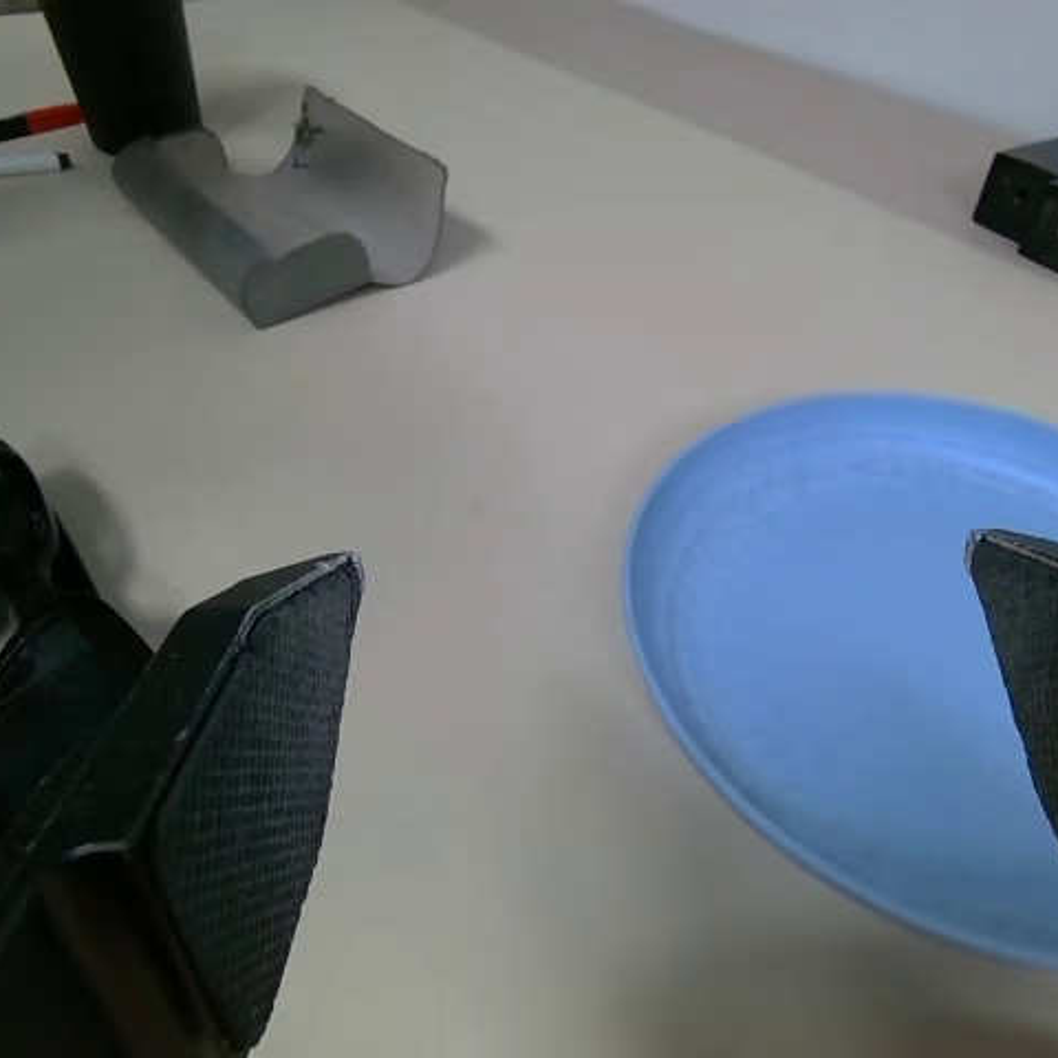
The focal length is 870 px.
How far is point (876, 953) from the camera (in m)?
0.182
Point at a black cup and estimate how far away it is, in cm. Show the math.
Location: (126, 65)
Opposite edges: (69, 78), (189, 59)
Span in the image = √((189 − 69)² + (78 − 59)²) = 121 px
Physical span ≈ 6.1 cm
Distance = focal length × physical span / span in the image = 870 × 6.1 / 121 = 43.9 cm
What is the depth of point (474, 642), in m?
0.242
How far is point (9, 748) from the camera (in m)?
0.198
